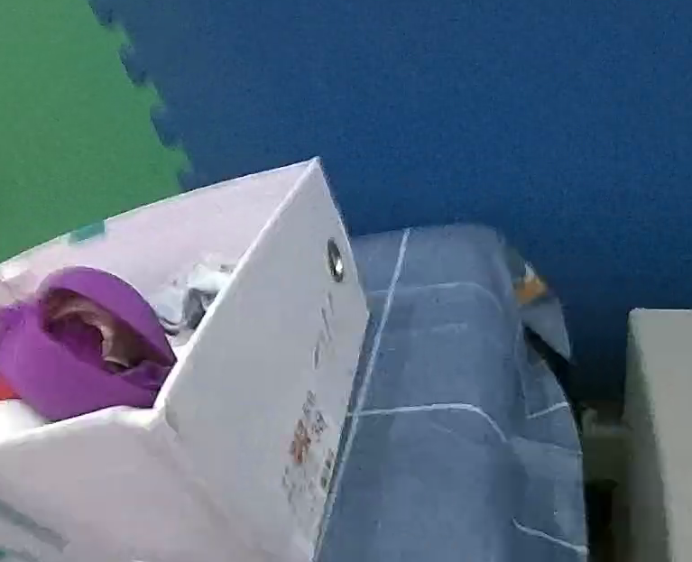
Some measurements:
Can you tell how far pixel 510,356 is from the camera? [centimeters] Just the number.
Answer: 34.6
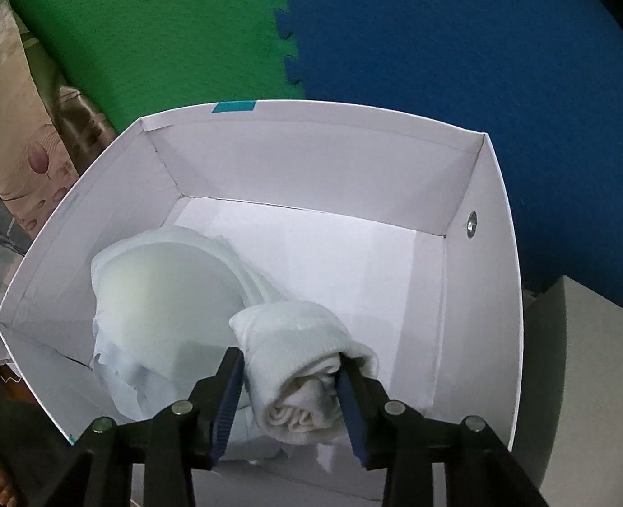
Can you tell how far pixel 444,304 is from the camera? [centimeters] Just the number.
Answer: 20.0
